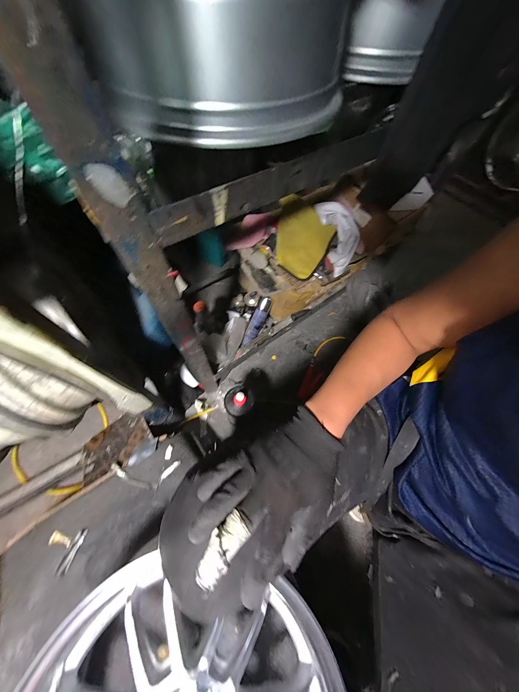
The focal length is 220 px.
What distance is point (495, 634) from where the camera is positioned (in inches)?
9.78

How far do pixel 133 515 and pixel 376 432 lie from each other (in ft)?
1.78

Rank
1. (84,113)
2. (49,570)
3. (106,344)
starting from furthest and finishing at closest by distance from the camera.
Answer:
1. (106,344)
2. (49,570)
3. (84,113)

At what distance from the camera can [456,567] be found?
299 mm

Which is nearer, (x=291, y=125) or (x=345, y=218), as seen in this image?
(x=291, y=125)

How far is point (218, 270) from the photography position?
1.10 metres

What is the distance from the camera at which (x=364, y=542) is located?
649mm

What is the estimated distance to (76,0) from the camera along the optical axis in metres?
0.26

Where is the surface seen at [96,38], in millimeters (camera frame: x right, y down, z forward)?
(-206, -388, 279)

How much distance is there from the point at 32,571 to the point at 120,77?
911mm

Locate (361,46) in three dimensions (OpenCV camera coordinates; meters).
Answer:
(0.216, -0.634, 0.468)

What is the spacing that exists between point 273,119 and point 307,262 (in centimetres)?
32.2

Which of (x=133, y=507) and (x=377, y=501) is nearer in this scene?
(x=377, y=501)

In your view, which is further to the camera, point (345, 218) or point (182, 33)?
point (345, 218)

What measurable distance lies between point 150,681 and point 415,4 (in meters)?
1.19

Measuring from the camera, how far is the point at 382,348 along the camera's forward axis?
31.7cm

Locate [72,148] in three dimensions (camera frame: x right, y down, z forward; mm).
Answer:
(-143, -151, 169)

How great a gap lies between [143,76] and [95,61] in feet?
0.20

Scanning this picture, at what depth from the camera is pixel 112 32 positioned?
0.27m

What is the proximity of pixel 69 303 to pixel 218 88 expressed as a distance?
0.62 m

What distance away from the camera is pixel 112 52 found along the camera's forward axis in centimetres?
28.7

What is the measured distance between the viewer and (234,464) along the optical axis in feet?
0.83

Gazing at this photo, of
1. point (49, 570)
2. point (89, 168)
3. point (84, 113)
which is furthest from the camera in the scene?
point (49, 570)
